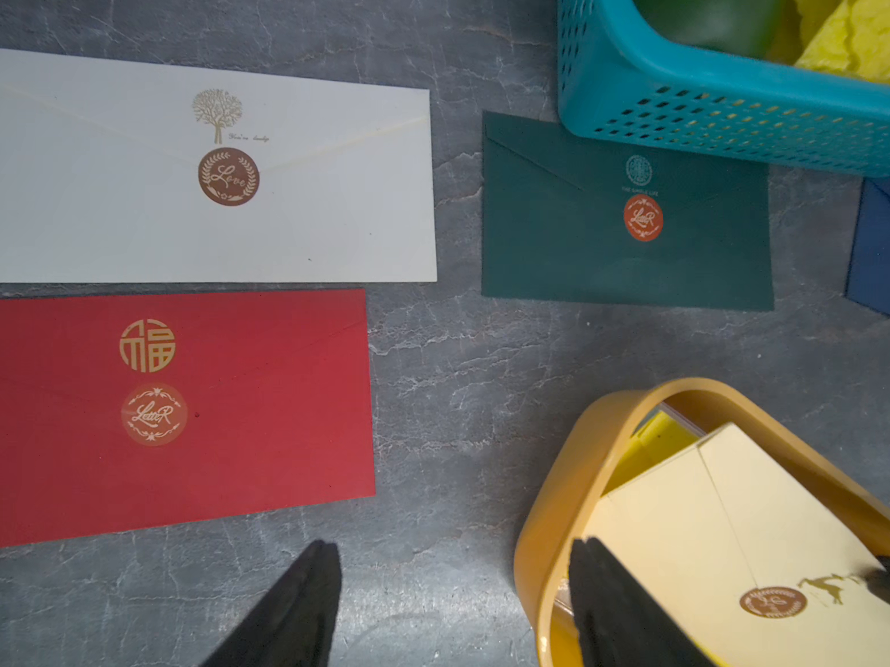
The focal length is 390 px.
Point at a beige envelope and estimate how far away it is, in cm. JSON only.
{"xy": [749, 561], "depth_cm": 19.9}
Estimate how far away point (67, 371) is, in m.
0.19
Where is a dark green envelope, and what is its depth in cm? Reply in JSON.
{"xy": [561, 249], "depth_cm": 24.8}
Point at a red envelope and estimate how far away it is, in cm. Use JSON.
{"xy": [110, 414], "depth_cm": 19.3}
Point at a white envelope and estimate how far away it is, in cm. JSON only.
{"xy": [99, 206], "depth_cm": 19.6}
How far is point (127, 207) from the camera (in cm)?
19.9
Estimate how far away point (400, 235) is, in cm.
22.6
